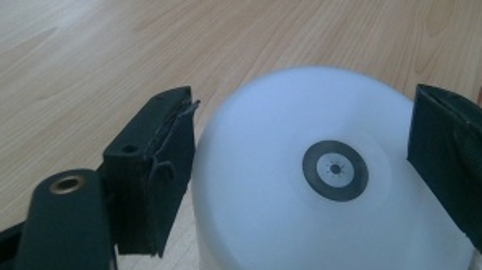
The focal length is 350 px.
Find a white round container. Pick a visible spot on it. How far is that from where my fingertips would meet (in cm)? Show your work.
Where the fingertips would meet: at (295, 114), depth ≈ 11.4 cm
White round container: at (319, 210), depth ≈ 7.9 cm
Ahead = object depth − fingertip depth = 7.9 − 11.4 = -3.5 cm
Right of the fingertips ≈ 0.3 cm
Down from the fingertips ≈ 2.0 cm
Distance = √(ahead² + right² + down²) = √((-3.5)² + 0.3² + 2.0²) = 4.0 cm
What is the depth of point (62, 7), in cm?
30.5
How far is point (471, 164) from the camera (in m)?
0.071
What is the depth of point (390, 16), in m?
0.351
